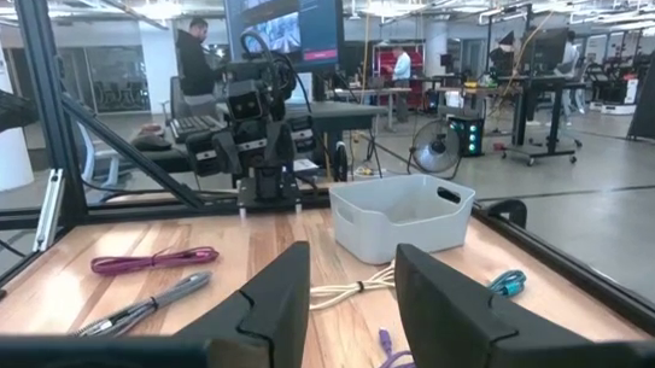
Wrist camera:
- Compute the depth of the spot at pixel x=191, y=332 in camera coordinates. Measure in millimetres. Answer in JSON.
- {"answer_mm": 59}
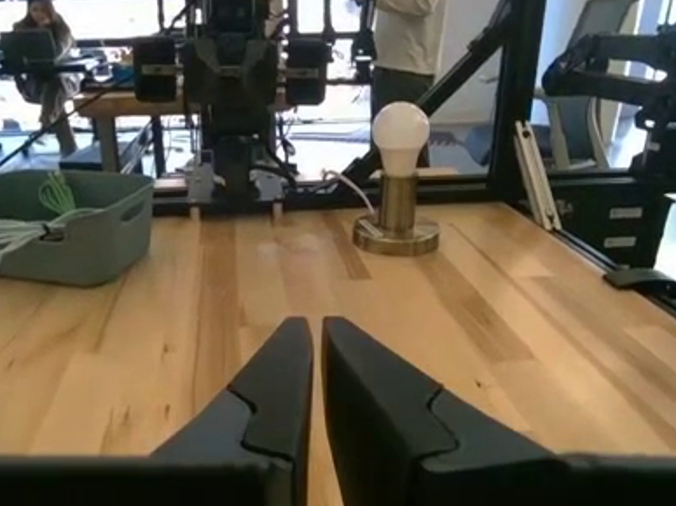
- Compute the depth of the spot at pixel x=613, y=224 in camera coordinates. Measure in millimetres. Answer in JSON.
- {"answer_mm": 821}
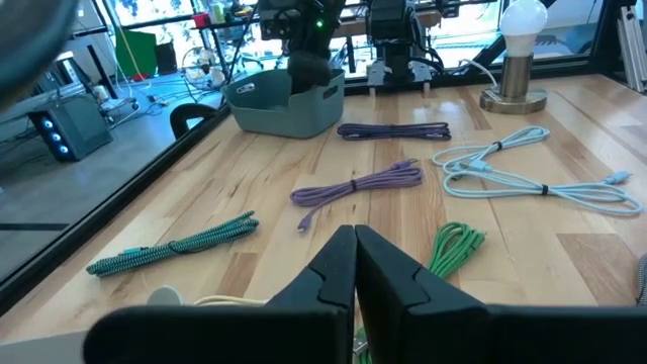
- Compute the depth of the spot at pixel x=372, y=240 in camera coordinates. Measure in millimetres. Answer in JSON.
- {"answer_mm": 92}
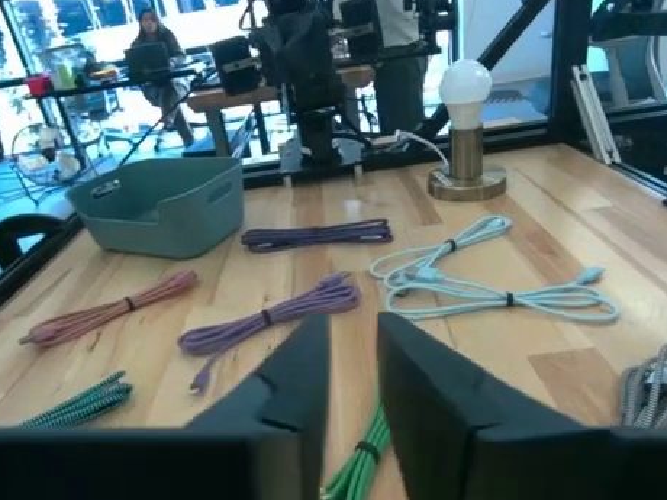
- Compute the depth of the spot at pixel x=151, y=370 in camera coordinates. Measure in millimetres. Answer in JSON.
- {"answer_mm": 360}
